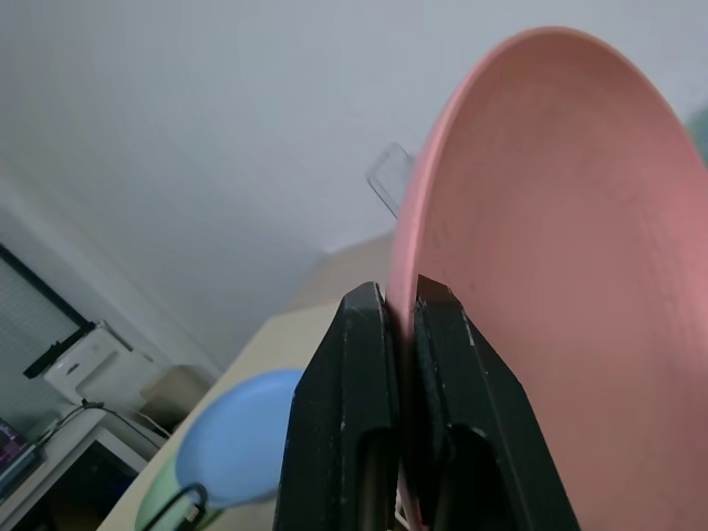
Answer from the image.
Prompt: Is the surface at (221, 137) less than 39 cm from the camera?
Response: Nope

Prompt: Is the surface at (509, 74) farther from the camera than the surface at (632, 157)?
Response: Nope

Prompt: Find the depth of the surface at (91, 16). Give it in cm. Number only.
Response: 83.1

